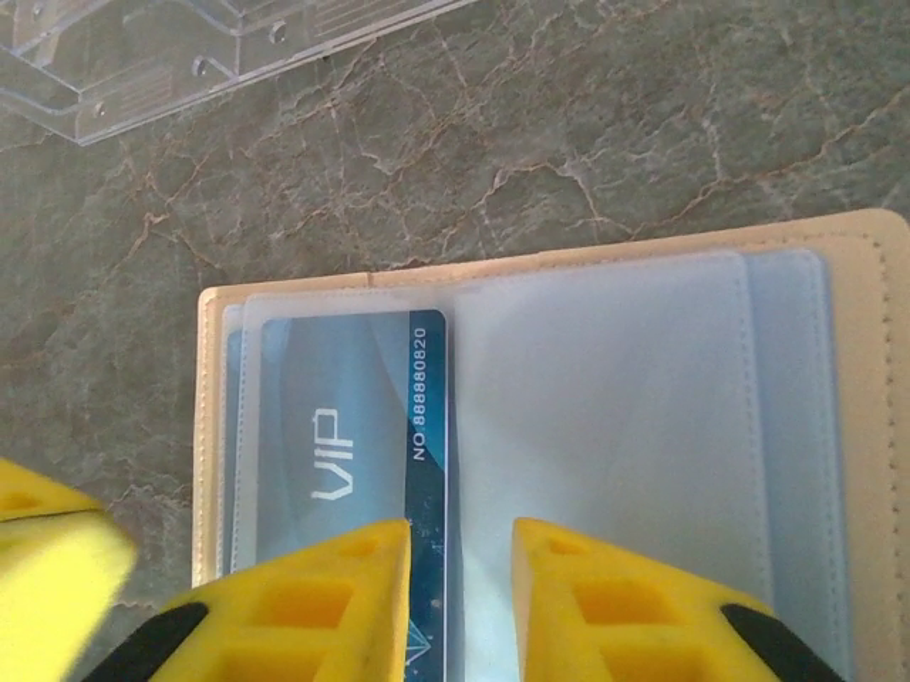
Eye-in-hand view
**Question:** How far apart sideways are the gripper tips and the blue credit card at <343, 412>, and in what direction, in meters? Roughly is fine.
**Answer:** 0.03 left

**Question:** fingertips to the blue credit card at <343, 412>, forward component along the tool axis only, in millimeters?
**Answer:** 39

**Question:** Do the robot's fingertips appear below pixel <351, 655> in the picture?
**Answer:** no

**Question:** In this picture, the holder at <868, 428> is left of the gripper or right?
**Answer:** right

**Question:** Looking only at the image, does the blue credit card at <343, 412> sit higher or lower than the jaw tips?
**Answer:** higher

